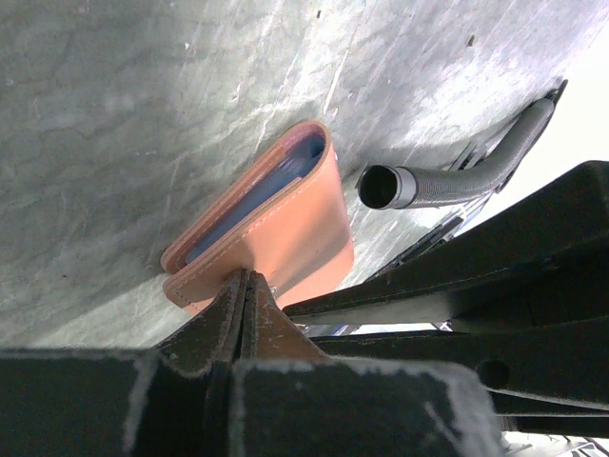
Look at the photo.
Question: The spot at (22, 144) is it farther from camera than the card holder near (284, 228)?
A. No B. Yes
Answer: A

Question: Please tell me the depth of the credit cards near (255, 197) as seen from the camera.
A. 9.1 cm B. 3.7 cm C. 14.2 cm D. 5.8 cm
Answer: C

Question: Which of the hose near (455, 177) and the spot at (42, 116) is the camera farther from?
A. the hose near (455, 177) B. the spot at (42, 116)
Answer: A

Question: Is the spot at (241, 331) farther from the camera than the spot at (60, 311), or is it the other way around?
A. the spot at (241, 331) B. the spot at (60, 311)
Answer: B

Question: Which one is more distant from the lens: the spot at (571, 19) or the spot at (392, 426)?
A. the spot at (571, 19) B. the spot at (392, 426)
Answer: A

